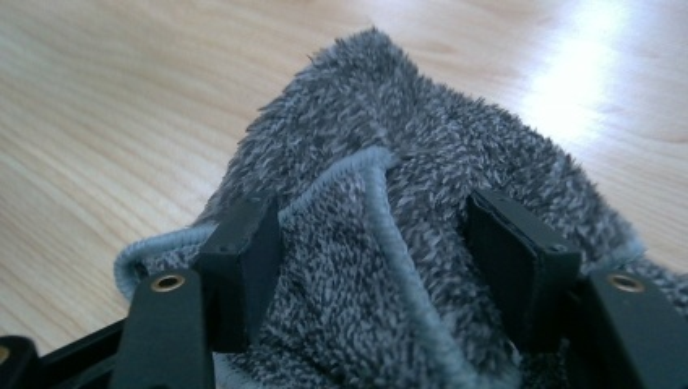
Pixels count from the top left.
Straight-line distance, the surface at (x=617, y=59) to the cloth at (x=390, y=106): 14 centimetres.
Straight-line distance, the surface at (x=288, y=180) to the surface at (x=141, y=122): 8 centimetres.
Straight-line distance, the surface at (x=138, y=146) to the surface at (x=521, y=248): 15 centimetres.
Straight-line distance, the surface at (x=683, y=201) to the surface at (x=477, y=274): 11 centimetres.
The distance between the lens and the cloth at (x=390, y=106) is 16 centimetres.
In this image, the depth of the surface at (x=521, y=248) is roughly 7 centimetres.
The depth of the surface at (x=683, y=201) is 14 centimetres.
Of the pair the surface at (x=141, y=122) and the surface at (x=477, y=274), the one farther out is the surface at (x=141, y=122).
